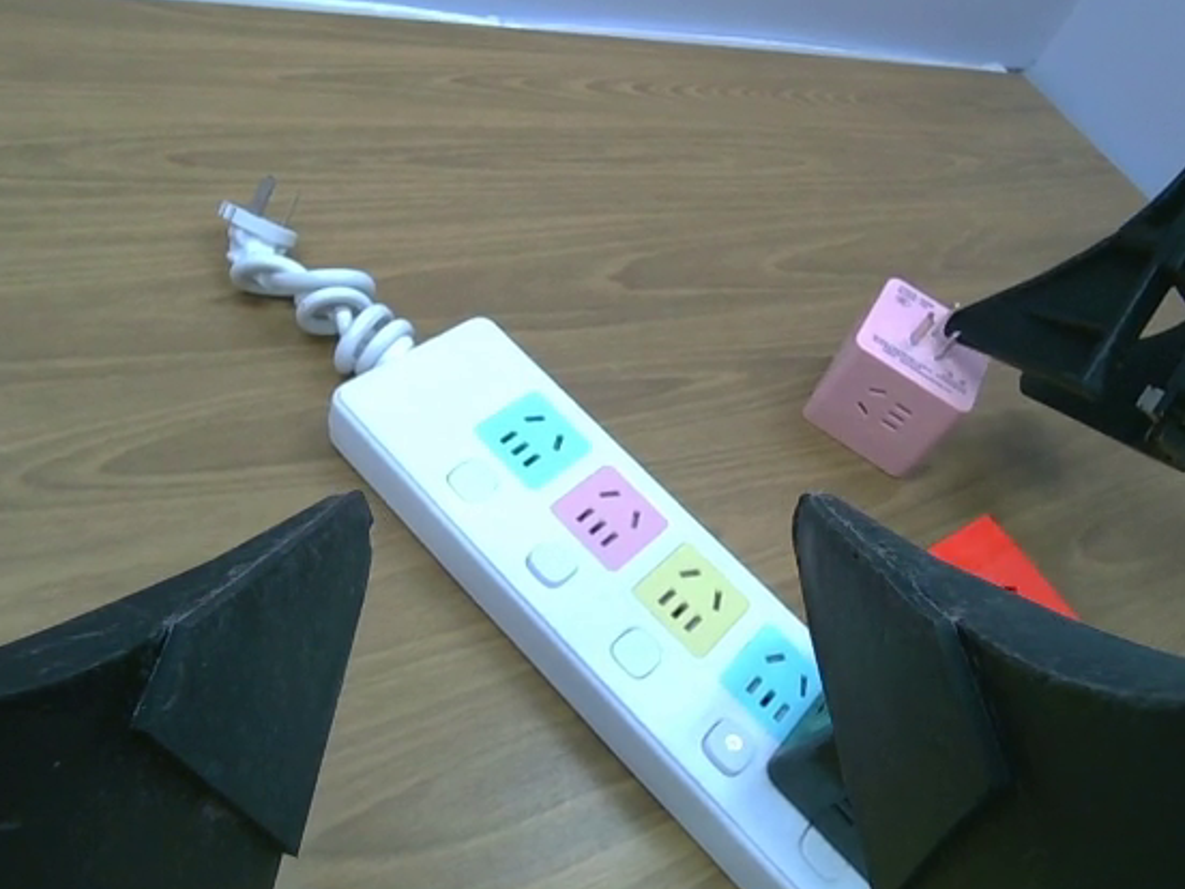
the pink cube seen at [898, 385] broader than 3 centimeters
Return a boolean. true
